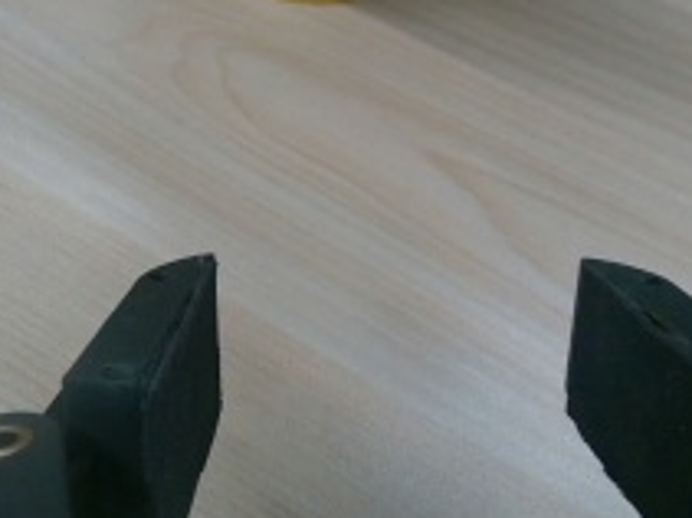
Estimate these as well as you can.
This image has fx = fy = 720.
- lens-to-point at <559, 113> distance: 22 cm
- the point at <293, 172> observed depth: 19 cm
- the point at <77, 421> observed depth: 7 cm
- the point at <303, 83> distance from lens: 21 cm
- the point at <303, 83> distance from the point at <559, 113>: 8 cm
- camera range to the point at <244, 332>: 16 cm
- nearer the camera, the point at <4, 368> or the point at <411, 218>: the point at <4, 368>
